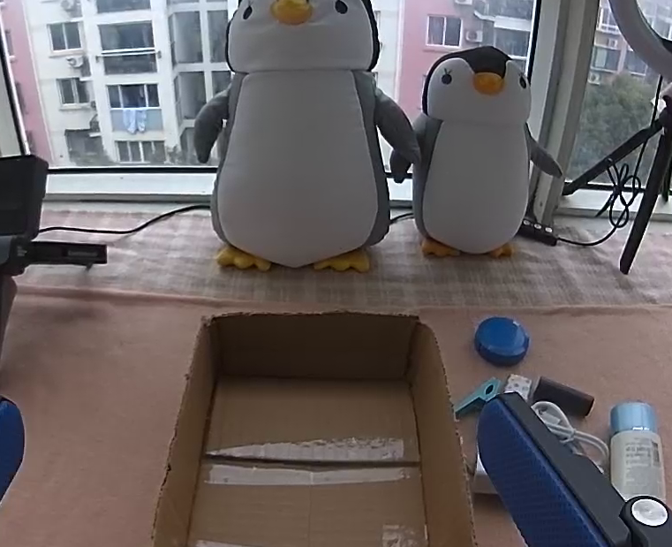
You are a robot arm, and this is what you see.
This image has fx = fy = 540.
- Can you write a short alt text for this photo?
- Two plush penguins sit by a window behind an empty cardboard box and a few small items on a pinkish cloth.
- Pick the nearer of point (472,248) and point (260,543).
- Point (260,543)
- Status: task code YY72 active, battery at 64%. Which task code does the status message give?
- The task code is YY72.
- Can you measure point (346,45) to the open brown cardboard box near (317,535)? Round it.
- 34 centimeters
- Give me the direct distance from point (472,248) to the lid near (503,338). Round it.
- 11 centimeters
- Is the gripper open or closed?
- The gripper looks open, with its blue-padded fingers far apart on either side of the view.
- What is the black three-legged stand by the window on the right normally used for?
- It is normally used to hold something steady, such as a light or a camera.
